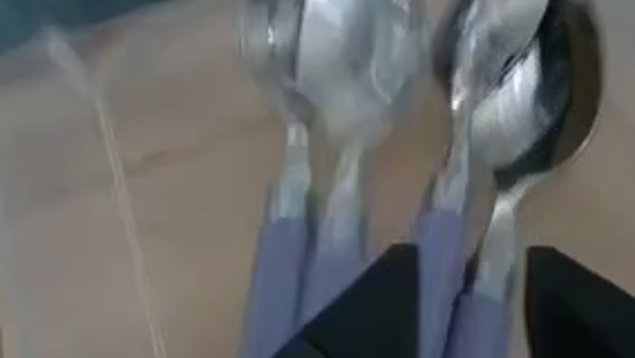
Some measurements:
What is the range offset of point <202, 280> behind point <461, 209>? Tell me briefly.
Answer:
Around 2.9 cm, I think.
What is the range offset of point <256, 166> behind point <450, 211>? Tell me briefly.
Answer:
Around 4.6 cm, I think.
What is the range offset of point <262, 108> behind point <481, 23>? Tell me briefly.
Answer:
Around 5.2 cm, I think.
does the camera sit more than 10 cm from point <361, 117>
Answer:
yes
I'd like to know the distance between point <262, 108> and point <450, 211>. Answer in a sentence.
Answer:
It comes to 7.8 cm.
